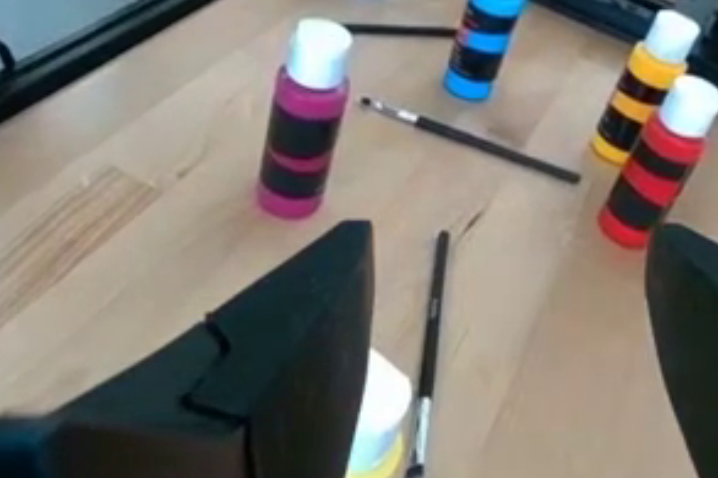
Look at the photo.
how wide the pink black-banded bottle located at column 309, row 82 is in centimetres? 3cm
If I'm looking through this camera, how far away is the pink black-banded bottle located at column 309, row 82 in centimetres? 36cm
